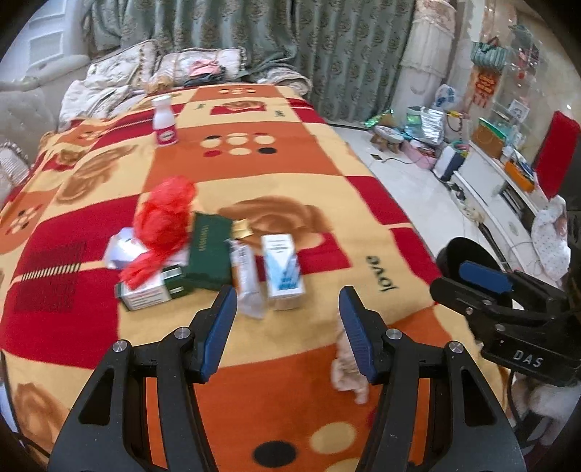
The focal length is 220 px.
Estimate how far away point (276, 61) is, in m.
1.322
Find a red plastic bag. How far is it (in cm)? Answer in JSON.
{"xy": [165, 214], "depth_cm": 18.5}
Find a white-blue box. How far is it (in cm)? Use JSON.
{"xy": [283, 271], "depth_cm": 19.9}
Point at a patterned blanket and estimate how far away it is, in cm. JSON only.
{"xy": [291, 163], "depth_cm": 37.4}
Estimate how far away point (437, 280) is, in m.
0.135
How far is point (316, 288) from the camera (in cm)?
22.3
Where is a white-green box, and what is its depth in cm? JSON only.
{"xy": [145, 291], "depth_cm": 17.2}
